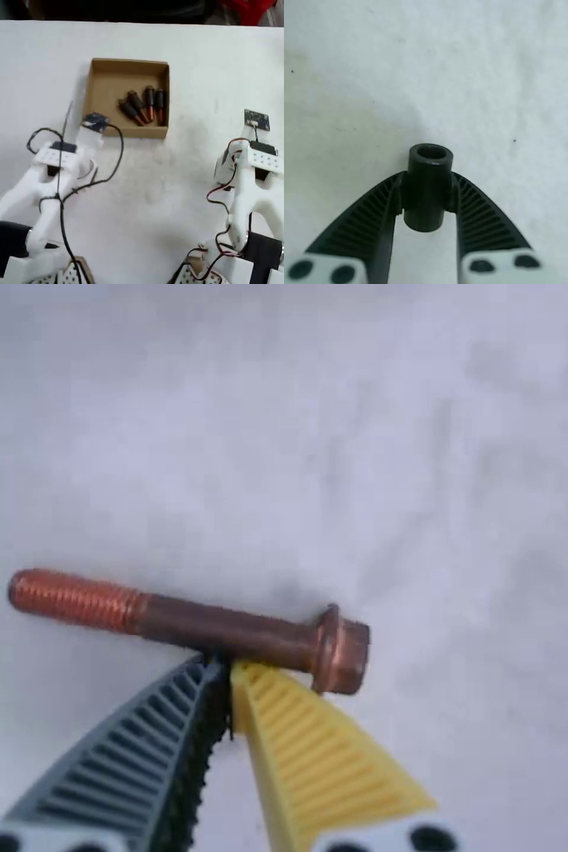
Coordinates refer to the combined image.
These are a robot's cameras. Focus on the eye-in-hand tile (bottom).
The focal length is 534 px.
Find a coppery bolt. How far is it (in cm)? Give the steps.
Location: (191, 622)
Edge pixels: (32, 568), (368, 660)
Apparent size = √((368 - 32)² + (660 - 568)²) = 348 px
Real size ≈ 7.5 cm
Depth = focal length · real size / apparent size = 534 · 7.5 / 348 = 11.5 cm
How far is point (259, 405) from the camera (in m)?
0.104
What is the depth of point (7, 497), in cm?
11.3
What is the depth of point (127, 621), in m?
0.115
